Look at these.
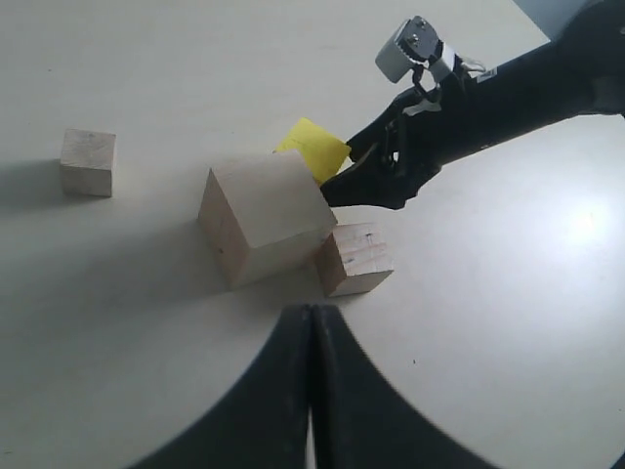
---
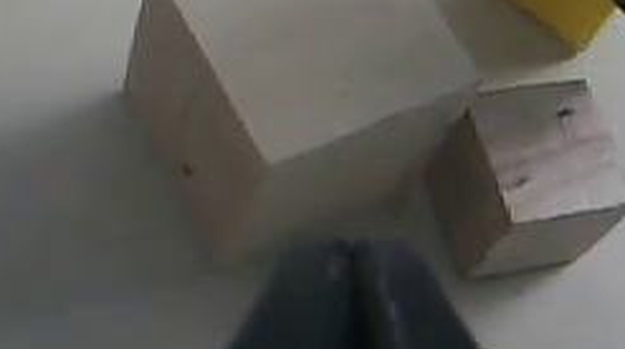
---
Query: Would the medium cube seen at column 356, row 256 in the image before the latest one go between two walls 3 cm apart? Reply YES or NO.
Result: NO
